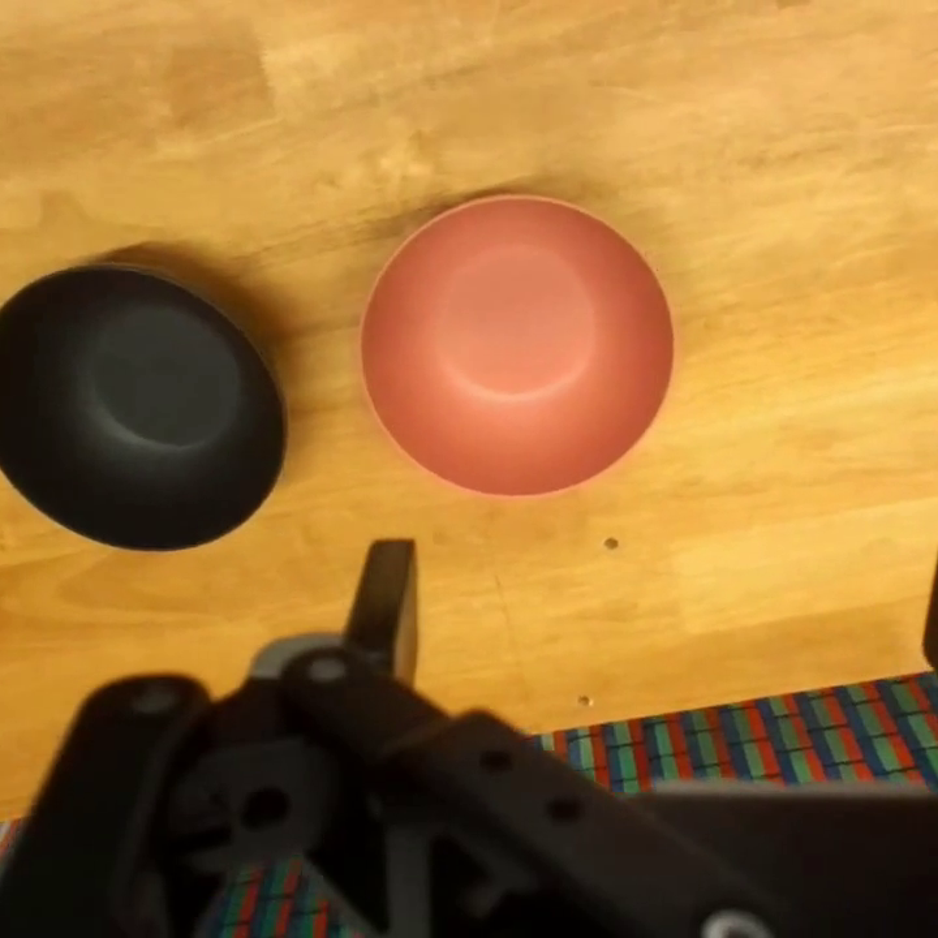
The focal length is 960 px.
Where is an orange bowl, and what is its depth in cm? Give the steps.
Pixel: (516, 321)
Endpoints: (361, 345), (672, 345)
Span in pixels = 672 - 361 = 311 px
Actual span ≈ 17.2 cm
Distance = focal length × actual span / span in pixels = 960 × 17.2 / 311 = 53.1 cm
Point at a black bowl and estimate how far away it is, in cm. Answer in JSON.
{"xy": [128, 395], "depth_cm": 58.9}
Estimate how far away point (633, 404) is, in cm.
55.0
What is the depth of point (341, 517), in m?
0.632
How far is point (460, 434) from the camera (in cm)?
57.1
